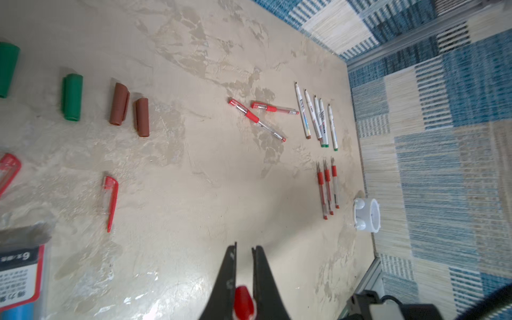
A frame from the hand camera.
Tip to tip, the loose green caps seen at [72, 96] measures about 4.5 cm.
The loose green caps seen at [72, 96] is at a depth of 17.4 cm.
